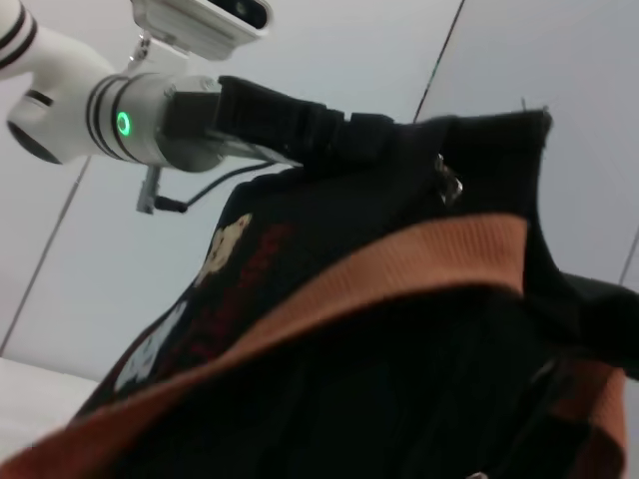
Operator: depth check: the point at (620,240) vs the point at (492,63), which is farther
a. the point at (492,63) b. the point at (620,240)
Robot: a
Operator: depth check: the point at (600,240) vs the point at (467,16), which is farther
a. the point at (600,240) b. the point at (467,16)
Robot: b
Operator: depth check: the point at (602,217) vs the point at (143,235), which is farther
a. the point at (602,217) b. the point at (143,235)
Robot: b
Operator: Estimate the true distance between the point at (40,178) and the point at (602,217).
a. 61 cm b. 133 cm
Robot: a
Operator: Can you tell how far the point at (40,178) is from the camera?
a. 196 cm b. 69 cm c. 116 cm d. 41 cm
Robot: b
